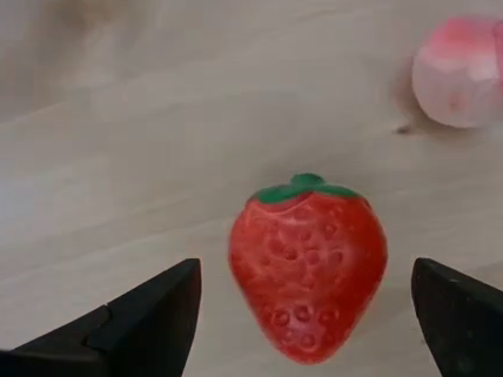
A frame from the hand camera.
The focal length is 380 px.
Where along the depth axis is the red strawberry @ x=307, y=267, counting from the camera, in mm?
90
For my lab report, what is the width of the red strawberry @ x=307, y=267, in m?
0.040
